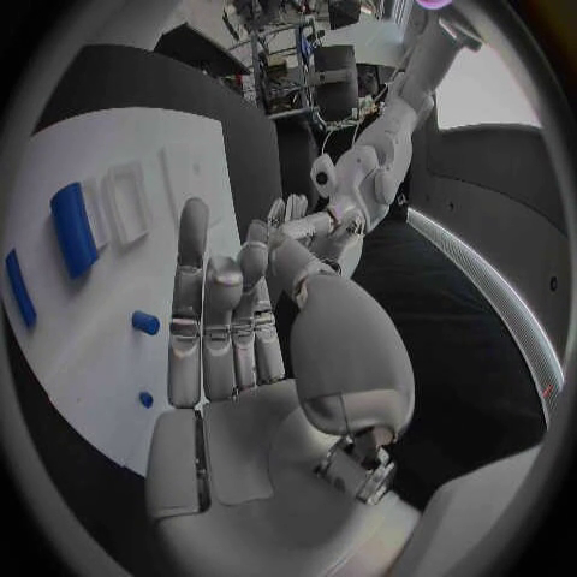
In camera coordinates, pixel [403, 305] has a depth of 0.987 meters.
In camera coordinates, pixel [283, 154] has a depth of 1.163 meters.
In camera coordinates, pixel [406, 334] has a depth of 0.809 meters.
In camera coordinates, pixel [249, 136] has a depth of 0.371 meters.
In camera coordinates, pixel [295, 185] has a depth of 1.262 meters.
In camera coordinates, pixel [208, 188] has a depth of 0.241 meters.
